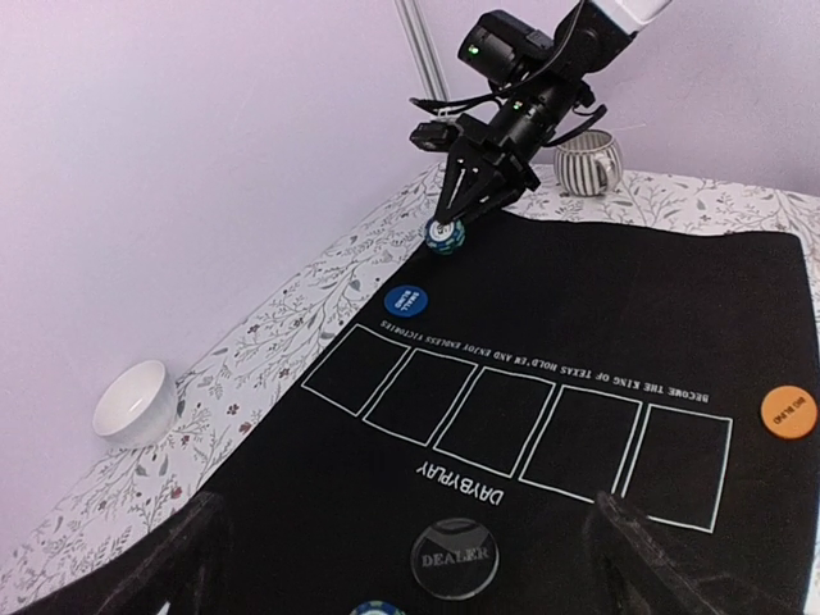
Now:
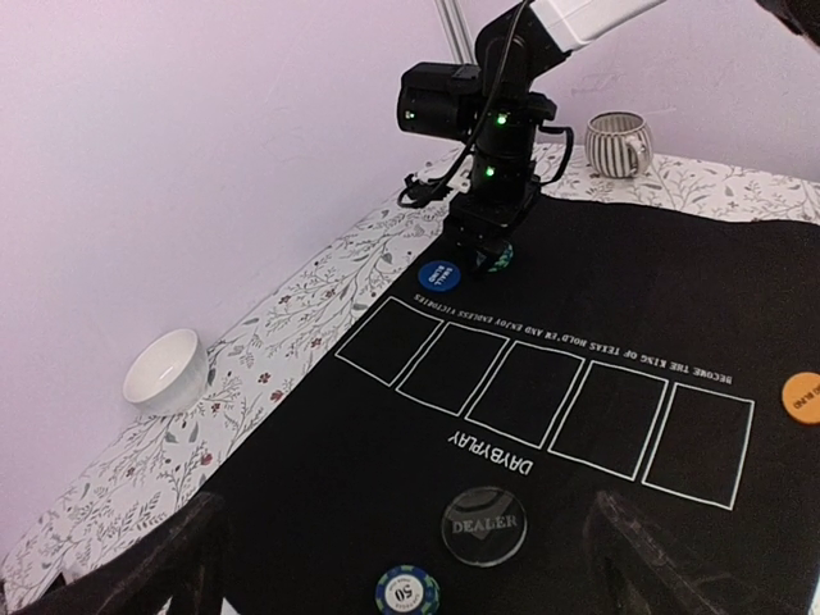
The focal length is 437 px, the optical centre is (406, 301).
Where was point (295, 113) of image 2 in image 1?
[261, 139]
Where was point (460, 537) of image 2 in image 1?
[430, 571]
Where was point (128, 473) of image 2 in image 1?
[100, 506]
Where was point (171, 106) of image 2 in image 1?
[136, 134]
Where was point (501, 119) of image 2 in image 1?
moved
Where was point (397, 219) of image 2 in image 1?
[366, 245]
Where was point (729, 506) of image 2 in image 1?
[709, 529]
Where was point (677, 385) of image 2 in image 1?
[651, 406]
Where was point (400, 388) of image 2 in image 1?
[367, 418]
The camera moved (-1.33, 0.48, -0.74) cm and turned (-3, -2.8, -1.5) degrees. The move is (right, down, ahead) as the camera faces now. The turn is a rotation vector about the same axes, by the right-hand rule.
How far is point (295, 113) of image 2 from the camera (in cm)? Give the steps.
Same point in image 1: (261, 139)
Lens distortion: too large to triangulate
Depth by eye ≈ 57.0 cm
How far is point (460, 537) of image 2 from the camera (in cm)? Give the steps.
Same point in image 1: (430, 571)
Lens distortion: too large to triangulate
Depth by eye ≈ 27.3 cm
